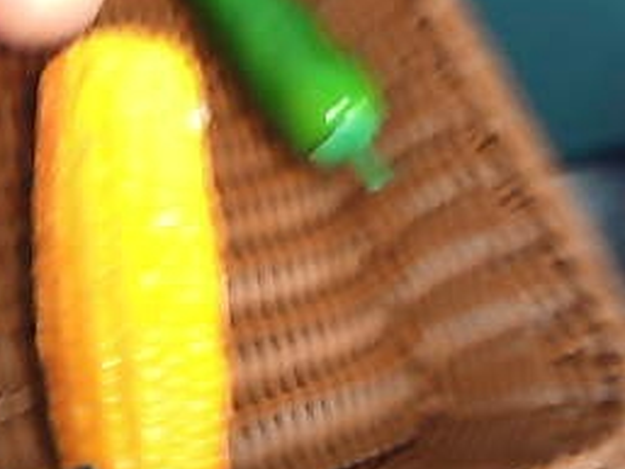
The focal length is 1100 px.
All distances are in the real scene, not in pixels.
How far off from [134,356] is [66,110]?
0.067 m

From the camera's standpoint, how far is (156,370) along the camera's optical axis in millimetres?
257

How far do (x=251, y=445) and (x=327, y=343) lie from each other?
0.041m

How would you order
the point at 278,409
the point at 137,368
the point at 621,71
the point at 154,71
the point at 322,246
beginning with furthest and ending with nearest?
the point at 621,71 → the point at 322,246 → the point at 278,409 → the point at 154,71 → the point at 137,368

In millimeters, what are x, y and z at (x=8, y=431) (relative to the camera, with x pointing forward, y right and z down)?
(280, -75, 49)

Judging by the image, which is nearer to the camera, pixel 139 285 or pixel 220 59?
pixel 139 285

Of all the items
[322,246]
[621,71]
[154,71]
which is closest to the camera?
[154,71]

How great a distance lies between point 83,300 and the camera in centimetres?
26.3

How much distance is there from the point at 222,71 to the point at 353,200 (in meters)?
0.059

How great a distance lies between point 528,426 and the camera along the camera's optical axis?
0.989ft

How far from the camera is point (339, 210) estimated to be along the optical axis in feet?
1.144

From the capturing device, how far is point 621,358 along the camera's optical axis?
0.297 metres

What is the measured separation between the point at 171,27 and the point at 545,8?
16.5cm

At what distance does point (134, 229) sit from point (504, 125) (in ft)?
0.384

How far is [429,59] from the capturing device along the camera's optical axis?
1.100 feet

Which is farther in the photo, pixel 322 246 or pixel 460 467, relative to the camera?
pixel 322 246

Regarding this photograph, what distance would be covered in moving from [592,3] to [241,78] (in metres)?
0.181

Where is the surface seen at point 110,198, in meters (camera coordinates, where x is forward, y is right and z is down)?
(0.269, -0.049, -0.009)

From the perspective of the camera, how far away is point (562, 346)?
0.307 metres

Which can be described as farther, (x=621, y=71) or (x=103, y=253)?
(x=621, y=71)

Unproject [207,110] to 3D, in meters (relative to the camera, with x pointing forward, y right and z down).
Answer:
(0.347, -0.033, -0.039)

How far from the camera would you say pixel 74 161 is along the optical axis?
0.274 meters

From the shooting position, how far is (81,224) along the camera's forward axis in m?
0.268
